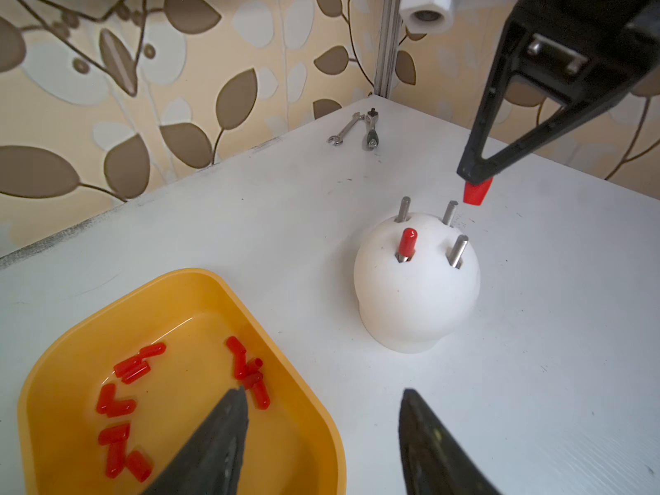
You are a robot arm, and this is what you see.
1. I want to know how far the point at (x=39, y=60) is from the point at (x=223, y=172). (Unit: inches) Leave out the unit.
10.0
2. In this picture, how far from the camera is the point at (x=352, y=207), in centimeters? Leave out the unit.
44.4
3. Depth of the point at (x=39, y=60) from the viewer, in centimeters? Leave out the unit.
32.5
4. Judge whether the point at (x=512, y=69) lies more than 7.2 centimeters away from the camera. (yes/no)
Yes.
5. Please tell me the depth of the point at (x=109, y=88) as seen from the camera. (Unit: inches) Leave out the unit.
15.1
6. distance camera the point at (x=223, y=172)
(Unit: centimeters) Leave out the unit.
50.6
